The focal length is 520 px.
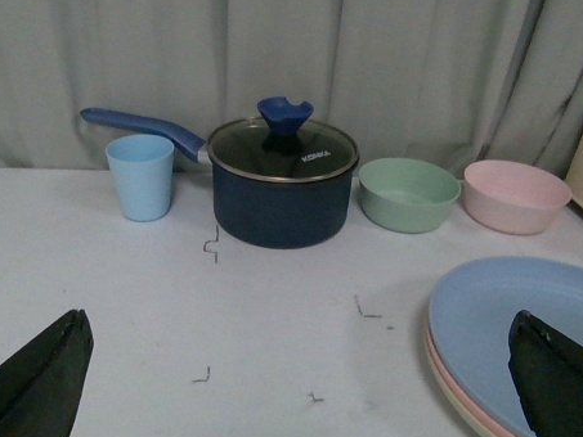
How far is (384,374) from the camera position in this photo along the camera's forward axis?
42.8 cm

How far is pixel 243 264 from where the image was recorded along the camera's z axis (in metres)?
0.543

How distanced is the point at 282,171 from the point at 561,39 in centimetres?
36.5

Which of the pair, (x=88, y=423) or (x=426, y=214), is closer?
(x=88, y=423)

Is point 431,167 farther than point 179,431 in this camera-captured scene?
Yes

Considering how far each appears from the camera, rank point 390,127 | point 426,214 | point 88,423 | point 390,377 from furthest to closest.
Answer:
point 390,127 > point 426,214 > point 390,377 > point 88,423

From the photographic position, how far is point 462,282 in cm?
48.7

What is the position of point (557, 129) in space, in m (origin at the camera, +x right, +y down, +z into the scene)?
(0.339, -0.115, 0.685)

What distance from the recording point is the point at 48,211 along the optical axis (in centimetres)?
59.8

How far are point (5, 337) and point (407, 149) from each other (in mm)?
509

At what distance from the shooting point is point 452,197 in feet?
2.030

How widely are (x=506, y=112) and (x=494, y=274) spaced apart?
10.35 inches

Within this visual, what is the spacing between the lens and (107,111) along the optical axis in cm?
60.3

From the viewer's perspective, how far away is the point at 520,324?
4.03 inches

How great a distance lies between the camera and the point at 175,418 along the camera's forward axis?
0.377 m

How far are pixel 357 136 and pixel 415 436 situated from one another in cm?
38.1

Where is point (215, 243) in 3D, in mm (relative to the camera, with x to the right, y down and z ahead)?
(-86, 28, 572)

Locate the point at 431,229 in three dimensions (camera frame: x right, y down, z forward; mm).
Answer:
(162, 12, 619)

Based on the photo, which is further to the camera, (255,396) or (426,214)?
(426,214)

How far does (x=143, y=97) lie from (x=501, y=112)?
0.451 metres

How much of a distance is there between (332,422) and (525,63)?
486 millimetres

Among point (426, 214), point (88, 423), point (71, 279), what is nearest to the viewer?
point (88, 423)

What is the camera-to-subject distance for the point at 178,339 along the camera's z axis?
445 mm
